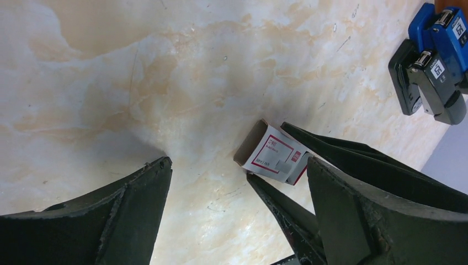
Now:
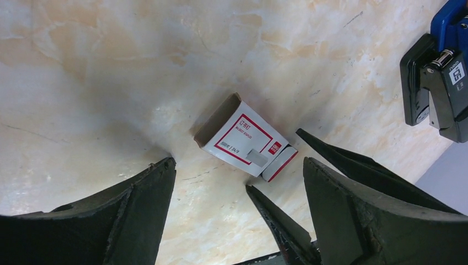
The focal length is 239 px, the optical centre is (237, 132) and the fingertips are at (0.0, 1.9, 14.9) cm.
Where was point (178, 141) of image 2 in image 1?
[222, 164]
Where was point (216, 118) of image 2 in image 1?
[249, 141]
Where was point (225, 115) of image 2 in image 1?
[257, 138]
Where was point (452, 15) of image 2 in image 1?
[425, 21]
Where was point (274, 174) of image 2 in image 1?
[297, 178]
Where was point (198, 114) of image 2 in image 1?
[235, 140]
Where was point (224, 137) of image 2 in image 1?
[258, 155]
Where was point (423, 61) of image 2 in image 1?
[408, 62]
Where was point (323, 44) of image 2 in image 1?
[323, 67]
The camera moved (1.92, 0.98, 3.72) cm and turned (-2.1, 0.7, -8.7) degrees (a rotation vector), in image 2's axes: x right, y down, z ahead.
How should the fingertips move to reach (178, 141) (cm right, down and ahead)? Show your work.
In image 1: (222, 164)
Lens distortion: small
Corrected for the turn = (222, 164) rotated by (2.1, -0.7, 8.7) degrees = (215, 152)
Parallax in x = 215 - 178 = 37 px
Pixels from centre = 215 - 237 = -22 px
Depth = (focal length * move right - pixels from centre * move ahead) / parallax = (239 * 1.92 - (-22) * 3.72) / 37 = (458.88 - (-81.84)) / 37 = 540.72 / 37 = 14.6 cm
Right of the camera = (x - centre x) * depth / focal length = (178 - 237) * 14.6 / 239 = -3.6 cm
Down from the camera = (y - centre y) * depth / focal length = (141 - 132) * 14.6 / 239 = 0.5 cm
From the fingertips = (right, down, depth) - fingertips = (-3.6, 0.5, 14.6) - (0.0, 1.9, 14.9) = (-3.6, -1.4, -0.3) cm
Would closing now pinch that exact spot? maybe
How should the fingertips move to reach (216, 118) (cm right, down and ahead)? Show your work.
In image 1: (249, 141)
Lens distortion: small
Corrected for the turn = (249, 141) rotated by (2.1, -0.7, 8.7) degrees = (245, 134)
Parallax in x = 245 - 216 = 29 px
Pixels from centre = 245 - 237 = 8 px
Depth = (focal length * move right - pixels from centre * move ahead) / parallax = (239 * 1.92 - 8 * 3.72) / 29 = (458.88 - 29.76) / 29 = 429.12 / 29 = 14.8 cm
Right of the camera = (x - centre x) * depth / focal length = (216 - 237) * 14.8 / 239 = -1.3 cm
Down from the camera = (y - centre y) * depth / focal length = (118 - 132) * 14.8 / 239 = -0.9 cm
From the fingertips = (right, down, depth) - fingertips = (-1.3, -0.9, 14.8) - (0.0, 1.9, 14.9) = (-1.3, -2.8, -0.1) cm
Would closing now pinch that exact spot? no
